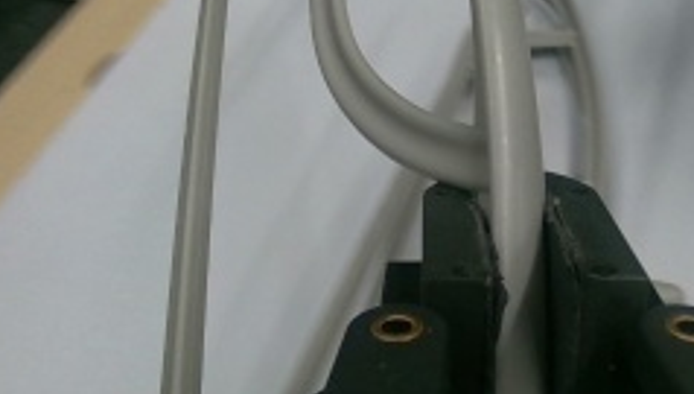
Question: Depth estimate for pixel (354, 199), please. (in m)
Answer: 0.348 m

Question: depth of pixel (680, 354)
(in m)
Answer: 0.063 m

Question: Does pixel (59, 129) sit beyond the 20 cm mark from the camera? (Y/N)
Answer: Y

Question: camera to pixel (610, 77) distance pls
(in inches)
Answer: 13.6 in

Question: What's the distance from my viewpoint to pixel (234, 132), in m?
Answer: 0.401 m

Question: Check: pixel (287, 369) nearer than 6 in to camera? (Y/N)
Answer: N

